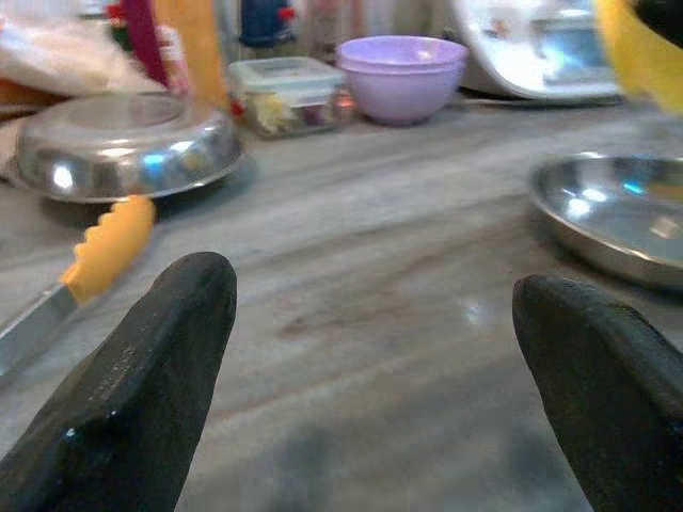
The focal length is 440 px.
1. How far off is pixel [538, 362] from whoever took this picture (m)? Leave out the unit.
0.090
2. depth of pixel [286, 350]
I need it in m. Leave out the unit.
0.202
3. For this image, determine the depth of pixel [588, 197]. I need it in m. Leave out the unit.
0.289
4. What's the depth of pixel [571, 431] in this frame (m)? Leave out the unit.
0.077
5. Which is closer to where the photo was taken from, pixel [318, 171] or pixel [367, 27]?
pixel [318, 171]
